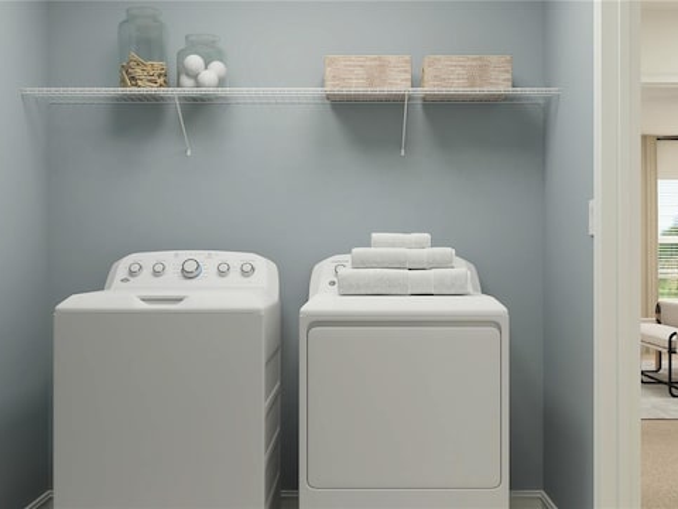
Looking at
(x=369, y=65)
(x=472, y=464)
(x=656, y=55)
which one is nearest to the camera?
(x=472, y=464)

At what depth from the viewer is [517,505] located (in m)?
2.62

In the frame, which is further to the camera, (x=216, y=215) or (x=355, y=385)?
(x=216, y=215)

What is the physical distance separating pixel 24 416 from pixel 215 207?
1017 mm

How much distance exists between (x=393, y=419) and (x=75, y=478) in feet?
2.96

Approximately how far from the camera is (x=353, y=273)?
2.19 metres

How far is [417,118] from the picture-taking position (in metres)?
2.68

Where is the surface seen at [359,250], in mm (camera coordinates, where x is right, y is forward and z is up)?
(68, 2308, 12)

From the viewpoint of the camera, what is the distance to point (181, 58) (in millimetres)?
2580

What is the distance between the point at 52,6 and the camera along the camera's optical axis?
108 inches

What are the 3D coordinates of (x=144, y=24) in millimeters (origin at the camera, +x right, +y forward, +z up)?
(-723, 2616, 856)

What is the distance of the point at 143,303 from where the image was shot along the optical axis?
6.62 feet

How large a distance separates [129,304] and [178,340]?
0.57 ft

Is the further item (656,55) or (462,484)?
(656,55)

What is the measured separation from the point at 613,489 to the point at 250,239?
153 cm

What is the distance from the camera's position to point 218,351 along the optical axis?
195 cm

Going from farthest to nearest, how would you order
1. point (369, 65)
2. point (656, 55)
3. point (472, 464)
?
1. point (656, 55)
2. point (369, 65)
3. point (472, 464)

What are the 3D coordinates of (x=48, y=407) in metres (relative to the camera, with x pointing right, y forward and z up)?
(-1.12, 2.72, -0.59)

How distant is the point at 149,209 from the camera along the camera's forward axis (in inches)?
107

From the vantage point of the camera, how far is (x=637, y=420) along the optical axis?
192 cm

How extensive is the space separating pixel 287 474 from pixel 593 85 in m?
1.77

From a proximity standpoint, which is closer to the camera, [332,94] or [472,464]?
[472,464]

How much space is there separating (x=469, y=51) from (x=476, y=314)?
1.25 meters
